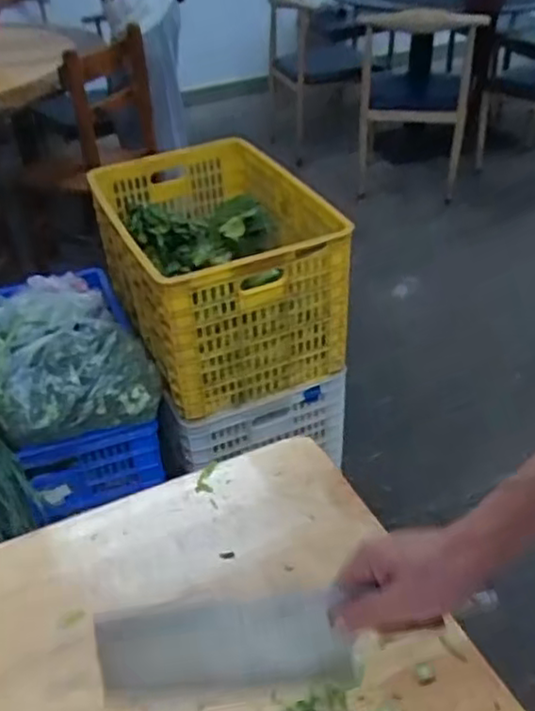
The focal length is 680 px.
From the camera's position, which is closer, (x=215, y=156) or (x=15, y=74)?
(x=215, y=156)

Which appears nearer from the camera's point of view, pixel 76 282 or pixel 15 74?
pixel 76 282

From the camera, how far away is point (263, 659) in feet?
1.844

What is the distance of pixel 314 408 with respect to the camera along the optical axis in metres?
1.559

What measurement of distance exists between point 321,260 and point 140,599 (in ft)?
2.693

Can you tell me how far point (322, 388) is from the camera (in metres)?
1.544

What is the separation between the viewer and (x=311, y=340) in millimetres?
1451

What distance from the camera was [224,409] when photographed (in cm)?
144.9

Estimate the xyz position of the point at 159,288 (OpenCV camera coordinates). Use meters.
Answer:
(-0.197, -0.123, 1.233)

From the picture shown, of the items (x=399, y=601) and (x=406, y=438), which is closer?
(x=399, y=601)

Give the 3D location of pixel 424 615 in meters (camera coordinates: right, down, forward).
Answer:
(0.118, 0.196, 0.516)

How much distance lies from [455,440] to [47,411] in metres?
1.059

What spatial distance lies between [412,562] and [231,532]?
0.264m

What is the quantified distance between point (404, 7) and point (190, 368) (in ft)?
5.103

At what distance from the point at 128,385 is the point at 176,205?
63.8cm

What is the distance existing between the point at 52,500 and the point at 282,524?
83.0cm

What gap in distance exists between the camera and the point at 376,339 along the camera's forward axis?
2189 millimetres

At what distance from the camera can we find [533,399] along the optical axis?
1.895 metres

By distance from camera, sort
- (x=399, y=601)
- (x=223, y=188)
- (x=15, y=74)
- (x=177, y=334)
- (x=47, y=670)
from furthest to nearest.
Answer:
(x=15, y=74) → (x=223, y=188) → (x=177, y=334) → (x=47, y=670) → (x=399, y=601)

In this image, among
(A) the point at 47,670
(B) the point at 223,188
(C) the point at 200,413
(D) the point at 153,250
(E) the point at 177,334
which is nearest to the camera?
(A) the point at 47,670

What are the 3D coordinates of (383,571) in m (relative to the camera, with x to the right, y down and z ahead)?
(0.089, 0.166, 0.525)

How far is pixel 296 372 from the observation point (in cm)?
148.6

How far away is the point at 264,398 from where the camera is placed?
1.486m
